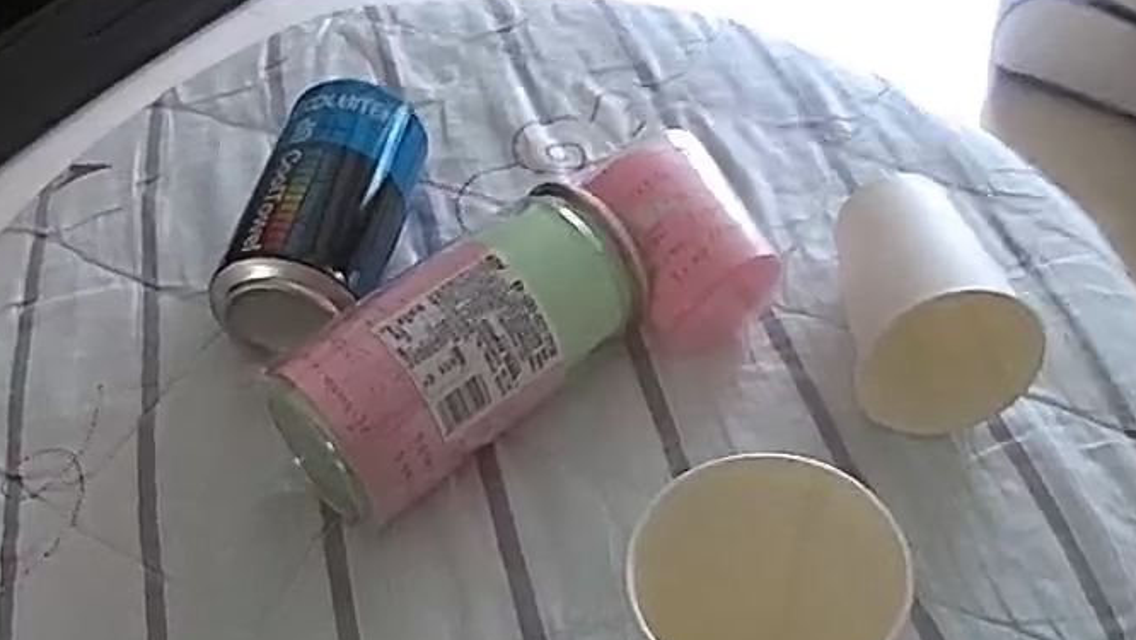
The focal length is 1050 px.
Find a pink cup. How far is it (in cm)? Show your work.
Location: (710, 261)
Edge pixels: (647, 141), (730, 338)
Size in the image = sqrt((730 - 647)^2 + (338 - 141)^2) = 214 px
Actual size: about 8.3 cm
Depth = focal length * actual size / size in the image = 1050 * 8.3 / 214 = 40.7 cm
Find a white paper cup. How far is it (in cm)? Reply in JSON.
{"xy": [768, 570], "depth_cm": 27.6}
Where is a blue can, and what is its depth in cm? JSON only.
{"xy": [323, 222], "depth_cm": 37.5}
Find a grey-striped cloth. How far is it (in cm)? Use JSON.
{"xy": [94, 538], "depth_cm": 34.9}
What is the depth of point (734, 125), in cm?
50.7
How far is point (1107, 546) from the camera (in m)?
0.373
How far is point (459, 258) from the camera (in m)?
0.359
